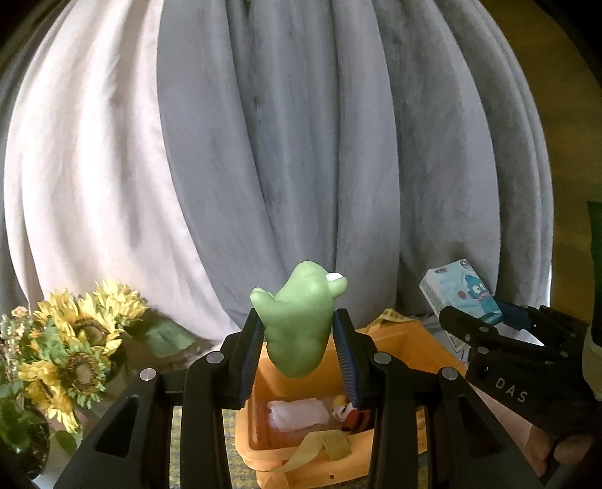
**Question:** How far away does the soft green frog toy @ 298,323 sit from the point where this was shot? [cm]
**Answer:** 10.9 cm.

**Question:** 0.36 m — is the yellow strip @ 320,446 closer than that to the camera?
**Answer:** yep

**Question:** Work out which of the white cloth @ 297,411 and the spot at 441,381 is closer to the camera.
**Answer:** The spot at 441,381.

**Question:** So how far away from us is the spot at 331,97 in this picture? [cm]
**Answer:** Somewhere near 27.1 cm.

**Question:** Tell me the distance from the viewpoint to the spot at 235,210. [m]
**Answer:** The depth is 0.283 m.

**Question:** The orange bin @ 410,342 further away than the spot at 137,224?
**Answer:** yep

